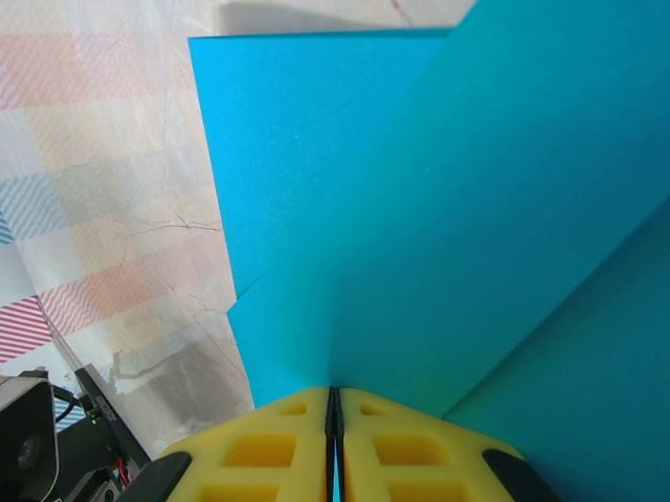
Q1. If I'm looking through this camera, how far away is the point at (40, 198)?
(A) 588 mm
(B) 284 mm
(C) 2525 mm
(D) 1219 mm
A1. B

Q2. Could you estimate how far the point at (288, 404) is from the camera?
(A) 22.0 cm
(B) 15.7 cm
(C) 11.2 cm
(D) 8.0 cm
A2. D

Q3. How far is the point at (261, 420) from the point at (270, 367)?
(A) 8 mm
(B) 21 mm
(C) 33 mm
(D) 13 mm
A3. C

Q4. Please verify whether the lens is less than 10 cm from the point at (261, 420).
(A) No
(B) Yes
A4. B

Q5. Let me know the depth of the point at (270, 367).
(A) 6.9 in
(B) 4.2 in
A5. B

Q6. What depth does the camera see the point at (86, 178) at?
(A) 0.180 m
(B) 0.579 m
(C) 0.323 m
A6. A

